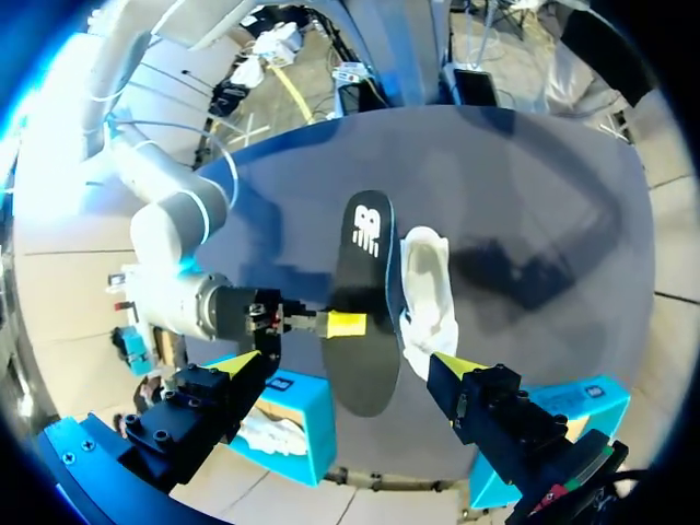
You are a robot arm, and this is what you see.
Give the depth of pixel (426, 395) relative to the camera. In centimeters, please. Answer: 44.1 cm
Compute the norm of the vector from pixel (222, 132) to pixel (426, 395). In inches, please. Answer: 95.2 in
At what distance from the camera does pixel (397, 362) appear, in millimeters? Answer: 224 mm
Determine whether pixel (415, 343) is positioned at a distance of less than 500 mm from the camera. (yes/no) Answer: Yes
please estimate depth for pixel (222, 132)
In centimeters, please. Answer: 168.4 cm
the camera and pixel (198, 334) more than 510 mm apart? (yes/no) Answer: No
